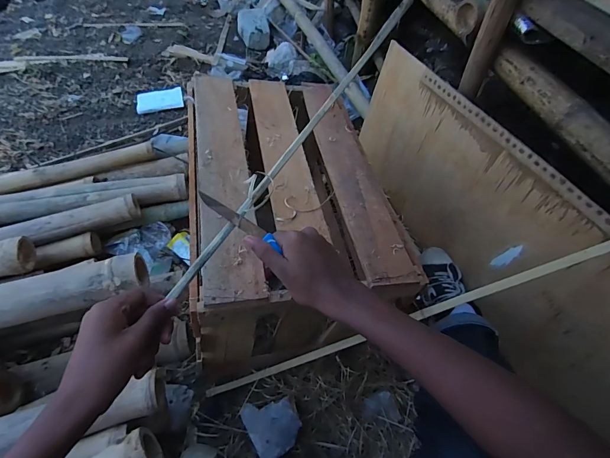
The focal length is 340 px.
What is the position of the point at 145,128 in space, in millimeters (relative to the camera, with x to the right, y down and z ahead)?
(-596, -373, 1278)

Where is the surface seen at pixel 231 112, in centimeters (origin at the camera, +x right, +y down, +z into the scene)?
(-15.6, -24.6, 72.7)

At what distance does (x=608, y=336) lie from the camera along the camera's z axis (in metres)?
0.554

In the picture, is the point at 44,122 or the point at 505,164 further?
the point at 44,122

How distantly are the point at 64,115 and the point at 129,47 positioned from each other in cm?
51.5

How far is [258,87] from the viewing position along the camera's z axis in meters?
0.814

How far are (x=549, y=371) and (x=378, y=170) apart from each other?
0.674 metres

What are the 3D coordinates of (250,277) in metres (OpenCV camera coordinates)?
(-0.078, 0.069, 0.489)

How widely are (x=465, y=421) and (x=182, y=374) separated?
0.644m

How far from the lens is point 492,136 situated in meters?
0.687

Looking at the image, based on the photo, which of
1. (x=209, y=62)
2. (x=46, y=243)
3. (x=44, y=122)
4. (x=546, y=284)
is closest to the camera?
(x=546, y=284)

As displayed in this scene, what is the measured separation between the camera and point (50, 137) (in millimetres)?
1238

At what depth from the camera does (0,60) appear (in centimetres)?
151.6

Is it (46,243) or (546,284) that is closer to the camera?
(546,284)

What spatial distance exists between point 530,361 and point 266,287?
55.9 cm

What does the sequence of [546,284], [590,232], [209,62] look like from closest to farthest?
[590,232]
[546,284]
[209,62]

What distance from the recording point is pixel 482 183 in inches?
28.83

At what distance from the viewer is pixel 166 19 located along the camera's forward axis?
1763 millimetres

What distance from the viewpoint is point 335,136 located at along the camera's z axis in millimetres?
737

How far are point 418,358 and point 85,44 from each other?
198.2 cm

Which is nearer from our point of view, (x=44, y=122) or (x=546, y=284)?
(x=546, y=284)

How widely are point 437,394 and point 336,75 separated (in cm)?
116.1

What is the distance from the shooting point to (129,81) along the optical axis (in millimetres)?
1443
